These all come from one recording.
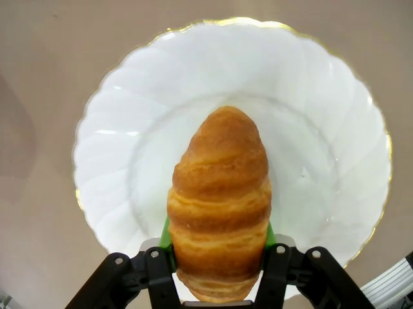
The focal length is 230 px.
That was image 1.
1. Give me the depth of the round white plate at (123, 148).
around 13.5 centimeters
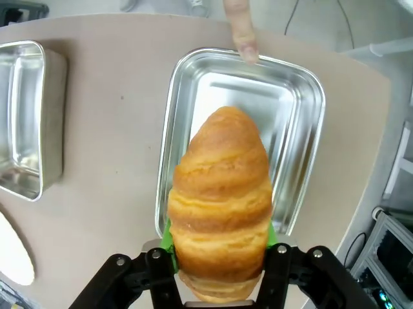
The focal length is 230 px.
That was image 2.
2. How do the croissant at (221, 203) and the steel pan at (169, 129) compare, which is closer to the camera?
the croissant
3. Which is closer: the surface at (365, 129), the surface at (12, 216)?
the surface at (365, 129)
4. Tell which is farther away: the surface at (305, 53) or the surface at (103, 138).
the surface at (103, 138)
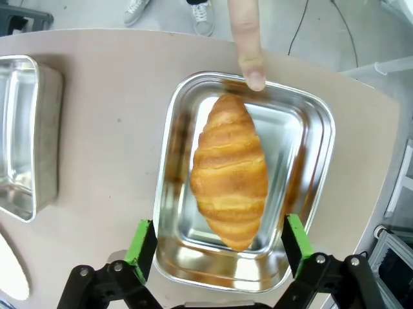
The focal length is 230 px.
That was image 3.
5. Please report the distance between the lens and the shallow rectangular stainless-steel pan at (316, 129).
around 18.2 centimeters
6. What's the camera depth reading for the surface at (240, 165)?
around 17.3 centimeters
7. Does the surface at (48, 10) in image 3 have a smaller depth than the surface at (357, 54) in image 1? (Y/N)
N
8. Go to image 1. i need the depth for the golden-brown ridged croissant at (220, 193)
around 10.3 centimeters
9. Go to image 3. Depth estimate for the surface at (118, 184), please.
around 24.1 centimeters
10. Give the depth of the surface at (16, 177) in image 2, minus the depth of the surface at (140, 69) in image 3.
3.6 centimeters
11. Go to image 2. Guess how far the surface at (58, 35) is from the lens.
around 21.7 centimeters
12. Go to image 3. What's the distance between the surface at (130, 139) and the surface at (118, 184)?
around 5.3 centimeters
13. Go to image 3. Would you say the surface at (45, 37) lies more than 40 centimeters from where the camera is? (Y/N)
N
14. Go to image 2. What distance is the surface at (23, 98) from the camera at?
around 24.2 centimeters
